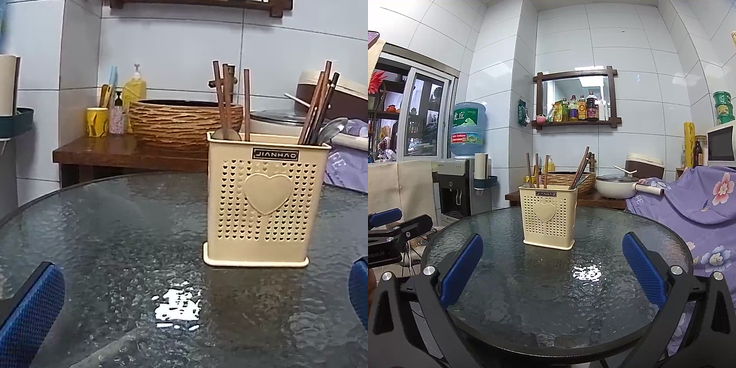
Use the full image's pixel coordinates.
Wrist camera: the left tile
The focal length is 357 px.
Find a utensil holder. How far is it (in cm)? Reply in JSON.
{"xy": [265, 199], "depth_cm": 40.7}
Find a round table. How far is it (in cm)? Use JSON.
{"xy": [93, 234], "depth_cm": 49.2}
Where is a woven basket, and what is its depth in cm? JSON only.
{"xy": [174, 118], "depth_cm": 104.3}
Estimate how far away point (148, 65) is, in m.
1.433
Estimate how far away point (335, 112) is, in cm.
122.2
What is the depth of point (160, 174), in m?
0.842
